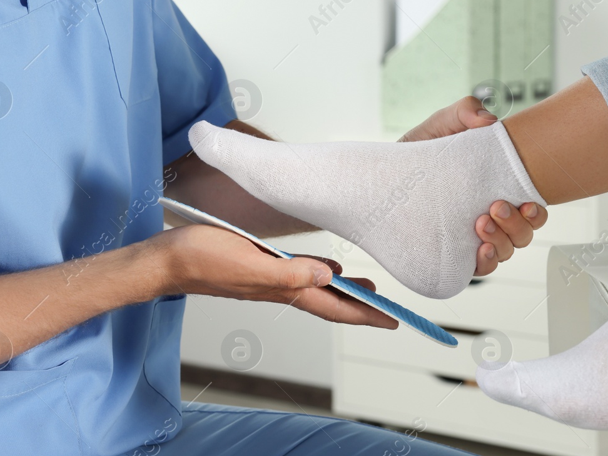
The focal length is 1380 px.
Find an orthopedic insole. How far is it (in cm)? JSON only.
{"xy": [335, 283], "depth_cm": 94.0}
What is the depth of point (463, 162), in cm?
107.2
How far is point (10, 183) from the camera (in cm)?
99.2
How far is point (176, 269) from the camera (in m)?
0.974
